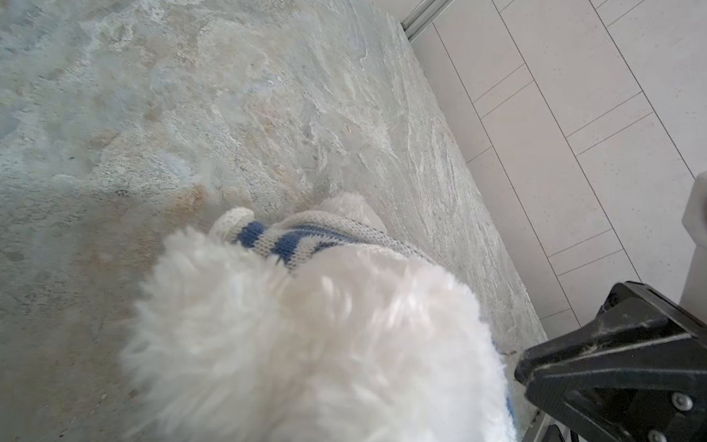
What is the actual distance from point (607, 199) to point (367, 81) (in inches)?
18.10

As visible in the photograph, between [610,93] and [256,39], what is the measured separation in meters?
0.58

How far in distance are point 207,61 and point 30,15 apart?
4.34 inches

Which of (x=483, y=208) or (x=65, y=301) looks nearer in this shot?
(x=65, y=301)

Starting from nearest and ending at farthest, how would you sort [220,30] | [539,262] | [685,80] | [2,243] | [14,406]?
1. [14,406]
2. [2,243]
3. [220,30]
4. [685,80]
5. [539,262]

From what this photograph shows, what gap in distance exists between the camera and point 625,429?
15.2cm

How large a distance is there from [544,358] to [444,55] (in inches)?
29.34

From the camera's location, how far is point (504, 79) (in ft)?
2.29

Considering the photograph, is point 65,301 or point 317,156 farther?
point 317,156

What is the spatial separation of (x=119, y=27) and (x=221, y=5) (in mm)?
121

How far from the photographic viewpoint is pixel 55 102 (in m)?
0.23

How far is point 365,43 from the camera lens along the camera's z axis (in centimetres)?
59.1

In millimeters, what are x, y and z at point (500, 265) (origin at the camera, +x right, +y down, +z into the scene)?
(252, 73, 592)

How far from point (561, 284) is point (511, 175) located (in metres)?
0.22

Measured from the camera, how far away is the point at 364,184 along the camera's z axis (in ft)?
1.36

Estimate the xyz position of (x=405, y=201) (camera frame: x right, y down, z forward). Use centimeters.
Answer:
(6.9, -2.2, 46.2)

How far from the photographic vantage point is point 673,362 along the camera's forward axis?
0.13 meters

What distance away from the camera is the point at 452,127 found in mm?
777

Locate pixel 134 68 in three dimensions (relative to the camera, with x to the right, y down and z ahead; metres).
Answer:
(-0.153, -0.102, 0.281)

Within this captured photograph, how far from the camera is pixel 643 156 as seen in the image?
0.56 metres

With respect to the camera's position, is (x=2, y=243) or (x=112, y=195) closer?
(x=2, y=243)

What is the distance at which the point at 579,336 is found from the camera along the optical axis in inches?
6.33

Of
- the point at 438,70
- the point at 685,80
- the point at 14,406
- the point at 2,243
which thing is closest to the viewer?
the point at 14,406
